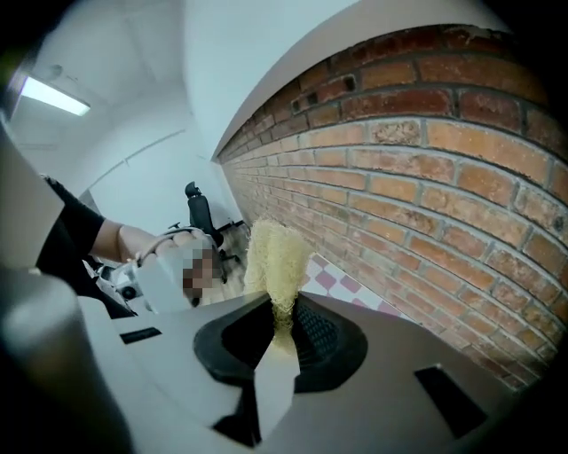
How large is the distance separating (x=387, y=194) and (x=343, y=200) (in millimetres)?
141

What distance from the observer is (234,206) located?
2.73 metres

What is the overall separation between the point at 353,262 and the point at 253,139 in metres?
0.81

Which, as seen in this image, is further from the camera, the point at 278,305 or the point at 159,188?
the point at 159,188

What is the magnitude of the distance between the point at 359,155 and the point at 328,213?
23.5cm

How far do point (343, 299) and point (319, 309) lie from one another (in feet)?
1.57

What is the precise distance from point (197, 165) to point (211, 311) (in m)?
2.78

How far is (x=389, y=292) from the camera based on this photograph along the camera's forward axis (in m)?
0.35

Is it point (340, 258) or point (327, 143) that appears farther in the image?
point (340, 258)

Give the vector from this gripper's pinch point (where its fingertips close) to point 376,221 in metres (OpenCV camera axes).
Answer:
(0.263, -0.063, 0.209)

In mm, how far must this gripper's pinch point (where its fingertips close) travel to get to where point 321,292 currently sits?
470

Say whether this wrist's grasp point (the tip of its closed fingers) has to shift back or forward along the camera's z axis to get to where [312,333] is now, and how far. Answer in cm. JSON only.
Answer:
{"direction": "back", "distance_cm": 3.4}

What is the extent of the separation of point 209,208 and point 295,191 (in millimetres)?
2438

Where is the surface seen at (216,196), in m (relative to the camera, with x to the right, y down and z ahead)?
(-1.299, -0.571, 2.487)

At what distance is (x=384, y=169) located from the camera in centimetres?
24.0

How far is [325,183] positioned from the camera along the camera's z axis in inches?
16.57

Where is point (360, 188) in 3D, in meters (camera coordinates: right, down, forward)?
(0.210, -0.097, 0.317)

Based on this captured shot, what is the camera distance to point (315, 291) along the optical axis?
49.9 cm

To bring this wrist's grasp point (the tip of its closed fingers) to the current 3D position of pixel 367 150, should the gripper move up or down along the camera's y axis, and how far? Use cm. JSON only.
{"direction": "up", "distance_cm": 22.4}

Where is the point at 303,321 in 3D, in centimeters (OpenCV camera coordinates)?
(1.6, 6.9, 8.3)

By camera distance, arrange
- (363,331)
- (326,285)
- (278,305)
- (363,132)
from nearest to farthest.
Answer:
1. (363,331)
2. (278,305)
3. (363,132)
4. (326,285)

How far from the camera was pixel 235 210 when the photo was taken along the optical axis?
277.4cm

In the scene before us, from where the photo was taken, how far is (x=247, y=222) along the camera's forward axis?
7.978 ft

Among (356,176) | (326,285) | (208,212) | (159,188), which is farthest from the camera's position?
(159,188)

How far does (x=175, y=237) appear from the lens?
120mm

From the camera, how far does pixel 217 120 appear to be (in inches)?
25.05

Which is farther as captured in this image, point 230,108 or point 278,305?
point 230,108
